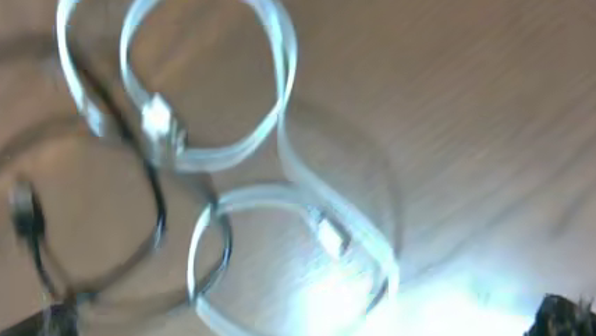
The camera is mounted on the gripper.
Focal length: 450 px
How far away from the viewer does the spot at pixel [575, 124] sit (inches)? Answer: Around 8.5 inches.
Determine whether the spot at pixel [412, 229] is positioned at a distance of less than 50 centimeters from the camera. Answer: Yes.
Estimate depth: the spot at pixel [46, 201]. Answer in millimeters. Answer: Around 278 millimeters.
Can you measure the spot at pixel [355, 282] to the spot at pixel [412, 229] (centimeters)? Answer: Around 4.5 centimeters.
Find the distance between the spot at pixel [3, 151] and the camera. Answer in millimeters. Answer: Around 275 millimeters.
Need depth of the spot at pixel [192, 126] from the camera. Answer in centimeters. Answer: Around 25.0 centimeters.
